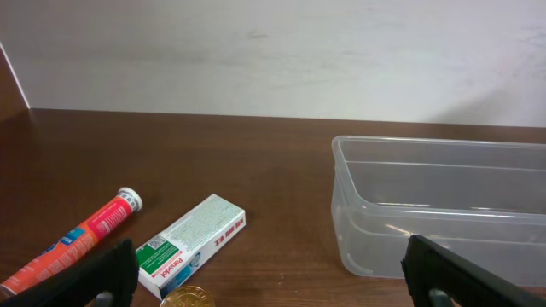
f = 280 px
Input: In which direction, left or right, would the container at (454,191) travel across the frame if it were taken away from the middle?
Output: right
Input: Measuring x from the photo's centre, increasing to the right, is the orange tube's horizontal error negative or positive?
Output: negative
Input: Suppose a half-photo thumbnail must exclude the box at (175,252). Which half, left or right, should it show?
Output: right
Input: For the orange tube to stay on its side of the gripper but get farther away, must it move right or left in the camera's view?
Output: left
